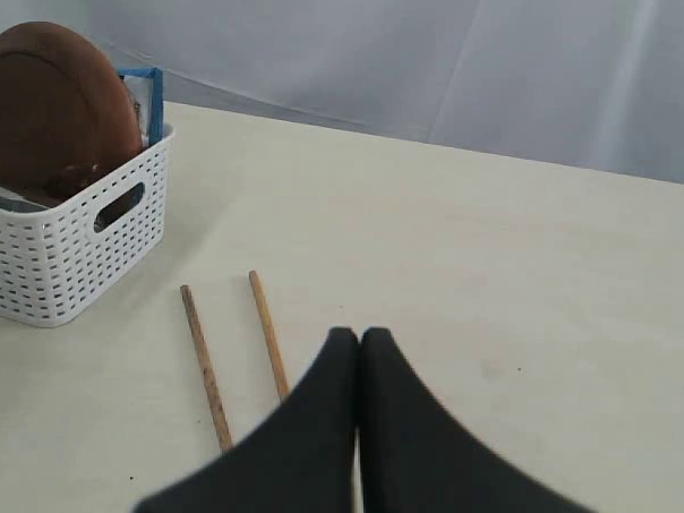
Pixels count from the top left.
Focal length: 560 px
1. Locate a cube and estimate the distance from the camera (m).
This photo doesn't show any cube.
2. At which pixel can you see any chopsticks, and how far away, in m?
(204, 365), 0.356 m
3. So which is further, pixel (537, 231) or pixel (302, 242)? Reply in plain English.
Pixel (537, 231) is the farther one.
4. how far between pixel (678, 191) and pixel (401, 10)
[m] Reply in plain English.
Roughly 0.525 m in a straight line.
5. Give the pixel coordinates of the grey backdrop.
(436, 46)
